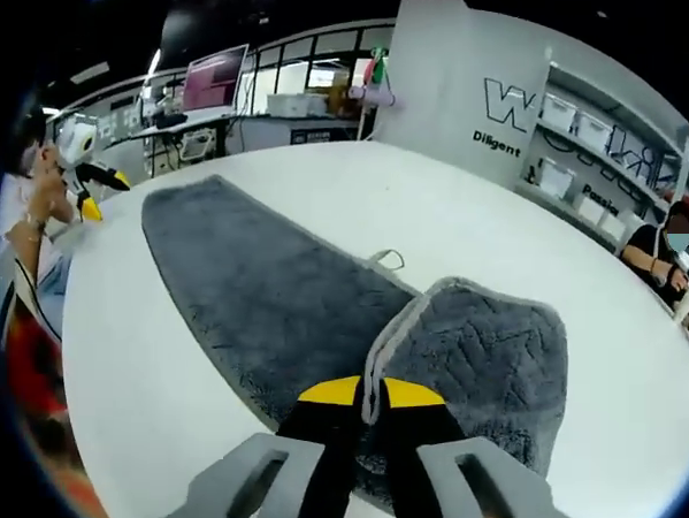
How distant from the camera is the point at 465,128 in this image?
81.34 inches

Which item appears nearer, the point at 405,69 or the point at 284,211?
the point at 284,211

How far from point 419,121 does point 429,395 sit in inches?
108.58

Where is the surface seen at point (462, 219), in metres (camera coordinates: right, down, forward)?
(0.218, -0.075, 0.410)

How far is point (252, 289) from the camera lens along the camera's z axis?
0.630 ft

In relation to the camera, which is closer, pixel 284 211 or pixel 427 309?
pixel 427 309

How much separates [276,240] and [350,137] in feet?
8.742

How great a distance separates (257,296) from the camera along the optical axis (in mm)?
187

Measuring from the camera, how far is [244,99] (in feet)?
15.511

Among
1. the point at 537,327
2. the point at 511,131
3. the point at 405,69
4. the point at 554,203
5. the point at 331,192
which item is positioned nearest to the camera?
the point at 537,327

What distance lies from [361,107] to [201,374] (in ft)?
9.488

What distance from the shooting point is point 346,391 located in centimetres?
9.2

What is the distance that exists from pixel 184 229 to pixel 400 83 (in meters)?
2.771

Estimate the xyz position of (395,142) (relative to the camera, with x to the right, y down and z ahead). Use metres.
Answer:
(0.547, -1.324, 2.483)

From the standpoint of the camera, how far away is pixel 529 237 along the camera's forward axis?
40.3 centimetres

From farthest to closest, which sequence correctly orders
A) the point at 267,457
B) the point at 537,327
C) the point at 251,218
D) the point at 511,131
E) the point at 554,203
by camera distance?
the point at 511,131
the point at 554,203
the point at 251,218
the point at 537,327
the point at 267,457

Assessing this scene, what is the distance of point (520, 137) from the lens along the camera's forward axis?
1.728 metres

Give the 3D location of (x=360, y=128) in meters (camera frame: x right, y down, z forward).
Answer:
(0.148, -1.405, 2.347)

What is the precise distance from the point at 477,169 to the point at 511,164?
38.1 centimetres

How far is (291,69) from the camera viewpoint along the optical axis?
12.278 ft

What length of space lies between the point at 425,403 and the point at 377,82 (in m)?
2.635

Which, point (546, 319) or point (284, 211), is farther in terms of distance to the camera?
point (284, 211)

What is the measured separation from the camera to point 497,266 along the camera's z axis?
0.291m
